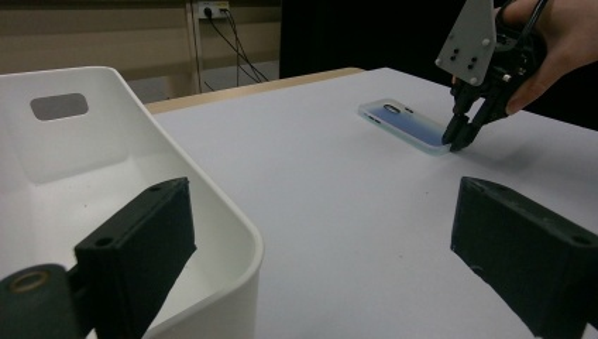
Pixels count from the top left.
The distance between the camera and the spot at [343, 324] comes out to 7.5 inches.
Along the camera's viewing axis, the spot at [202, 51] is 63.0 inches out.
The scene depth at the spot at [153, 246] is 2.8 inches.
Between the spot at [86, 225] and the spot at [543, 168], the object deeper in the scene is the spot at [543, 168].
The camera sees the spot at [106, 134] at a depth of 11.4 inches.
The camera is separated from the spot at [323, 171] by 13.1 inches.
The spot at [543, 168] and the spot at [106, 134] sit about 19.2 inches from each other.
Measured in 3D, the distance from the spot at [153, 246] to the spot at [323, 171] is 10.6 inches.
